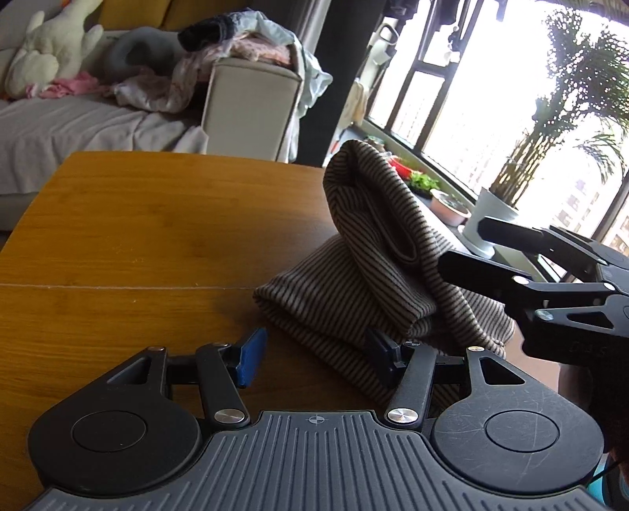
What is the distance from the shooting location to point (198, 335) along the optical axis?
0.596ft

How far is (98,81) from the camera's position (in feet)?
2.558

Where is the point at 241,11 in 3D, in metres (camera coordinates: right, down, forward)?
(-0.195, -0.662, 0.557)

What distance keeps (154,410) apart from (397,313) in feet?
0.449

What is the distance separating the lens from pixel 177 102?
682mm

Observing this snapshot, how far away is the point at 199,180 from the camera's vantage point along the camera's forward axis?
33.3 centimetres

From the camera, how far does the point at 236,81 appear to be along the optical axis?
0.638 metres

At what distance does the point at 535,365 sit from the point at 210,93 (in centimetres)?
85.5

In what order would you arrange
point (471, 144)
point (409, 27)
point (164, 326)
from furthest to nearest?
point (409, 27) → point (471, 144) → point (164, 326)

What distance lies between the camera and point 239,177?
14.50 inches

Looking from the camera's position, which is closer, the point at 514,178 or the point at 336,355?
the point at 336,355

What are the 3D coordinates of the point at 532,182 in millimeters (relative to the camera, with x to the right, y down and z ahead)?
(1433, -510, 1501)

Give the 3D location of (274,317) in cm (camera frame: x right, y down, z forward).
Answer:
(-2.9, 4.0, 20.6)

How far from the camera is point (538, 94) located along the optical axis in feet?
4.368

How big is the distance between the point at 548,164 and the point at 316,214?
1933mm

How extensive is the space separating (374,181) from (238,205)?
0.578 feet

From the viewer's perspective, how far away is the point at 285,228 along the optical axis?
310mm

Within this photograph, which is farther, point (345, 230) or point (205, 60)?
point (205, 60)

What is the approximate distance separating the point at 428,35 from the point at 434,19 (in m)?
0.438

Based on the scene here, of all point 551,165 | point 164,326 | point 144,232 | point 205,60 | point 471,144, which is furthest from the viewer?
point 471,144

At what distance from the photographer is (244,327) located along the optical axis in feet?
0.655

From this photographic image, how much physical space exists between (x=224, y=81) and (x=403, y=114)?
2.985 meters
